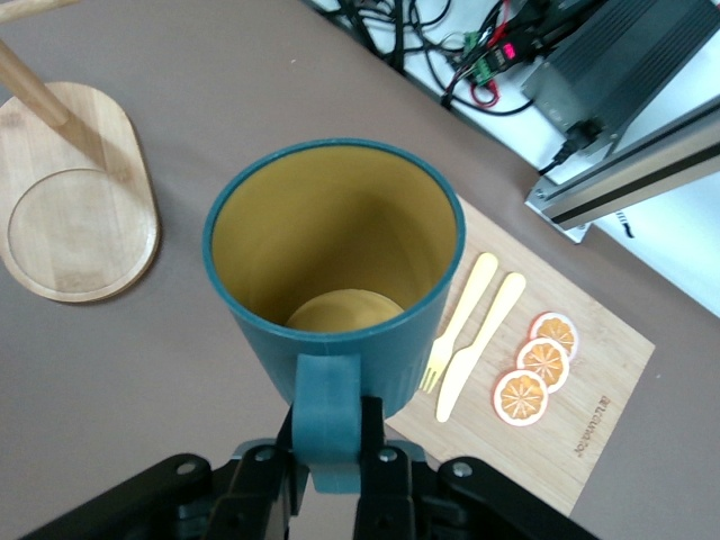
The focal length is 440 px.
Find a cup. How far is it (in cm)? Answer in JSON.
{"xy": [338, 282], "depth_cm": 22.7}
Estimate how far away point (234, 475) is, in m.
0.113
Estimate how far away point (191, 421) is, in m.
0.406
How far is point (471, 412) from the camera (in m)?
0.437
